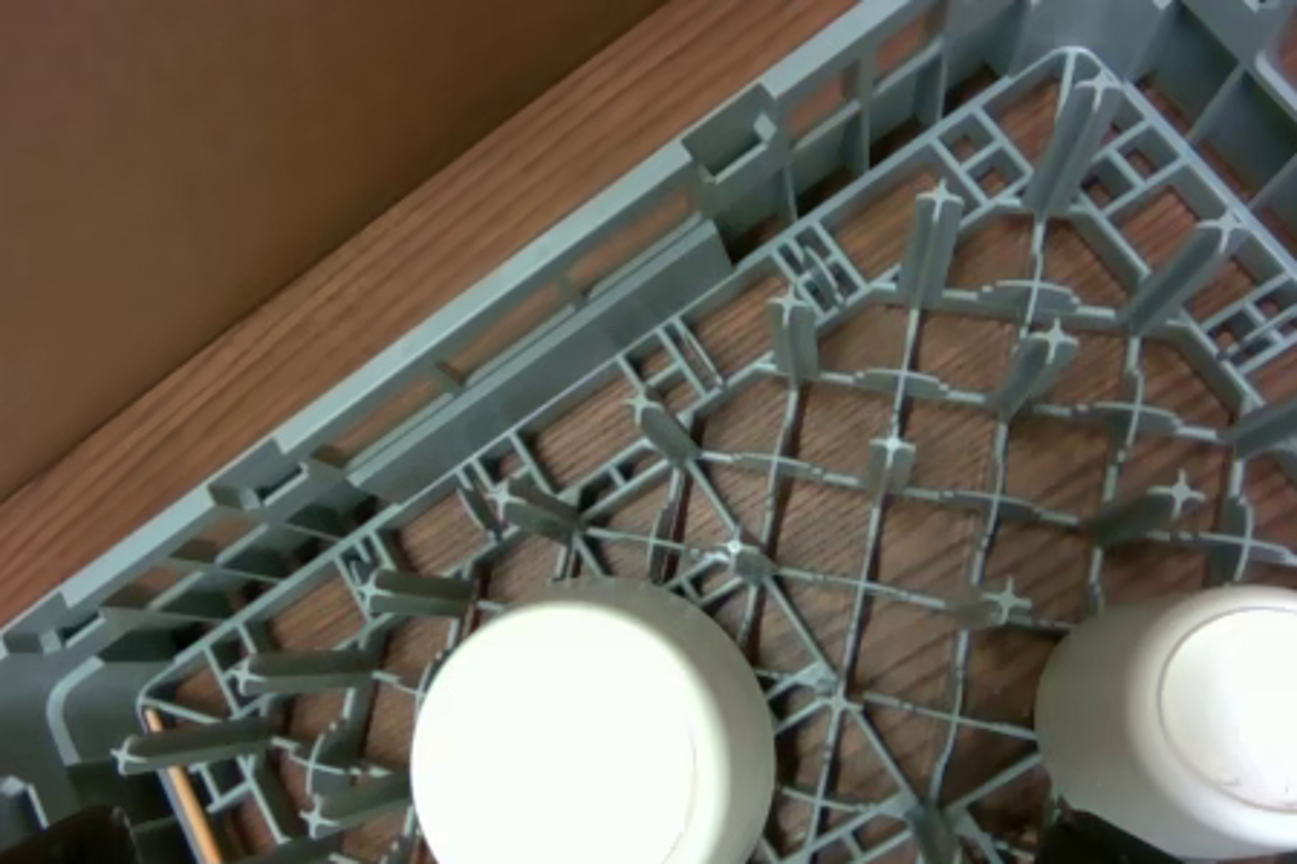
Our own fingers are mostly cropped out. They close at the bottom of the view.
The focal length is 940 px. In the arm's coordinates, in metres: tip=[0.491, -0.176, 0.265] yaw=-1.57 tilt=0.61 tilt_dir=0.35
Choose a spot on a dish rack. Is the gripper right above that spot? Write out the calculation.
Dish rack: at (538, 408)
Where the gripper would land: (736, 725)
Offset right in the picture ~ -0.083 m
Offset up in the picture ~ 0.118 m
Picture right, in the arm's axes = (cos(yaw), sin(yaw)) = (cos(-1.57), sin(-1.57)) = (0.001, -1.000)
Picture up, in the arm's axes = (-sin(yaw), cos(yaw)) = (1.000, 0.001)
Move = offset right * picture right + offset up * picture up = -0.083 * (0.001, -1.000) + 0.118 * (1.000, 0.001) = (0.118, 0.083) m
New position = tip + move = (0.491, -0.176) + (0.118, 0.083) = (0.609, -0.093) m
Distance to move = sqrt(0.118**2 + 0.083**2) = 0.144 m
Lined up (within 0.02 m)? 0.144 >= 0.02, so no
